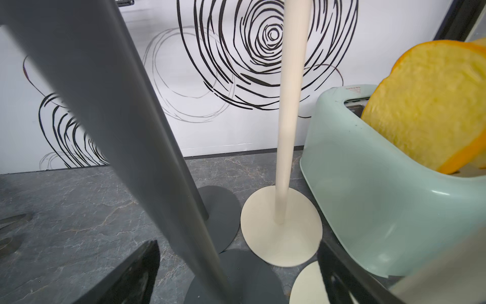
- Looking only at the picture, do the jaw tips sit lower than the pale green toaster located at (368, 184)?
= yes
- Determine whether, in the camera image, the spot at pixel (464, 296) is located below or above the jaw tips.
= below
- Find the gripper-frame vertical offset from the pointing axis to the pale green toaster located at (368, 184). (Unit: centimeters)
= down 2.8
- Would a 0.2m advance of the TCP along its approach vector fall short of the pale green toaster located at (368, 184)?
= no
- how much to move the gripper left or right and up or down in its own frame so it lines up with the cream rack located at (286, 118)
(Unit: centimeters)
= right 4.8; up 3.9
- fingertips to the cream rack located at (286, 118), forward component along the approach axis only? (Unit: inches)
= 4.1
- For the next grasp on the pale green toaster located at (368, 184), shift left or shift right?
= right
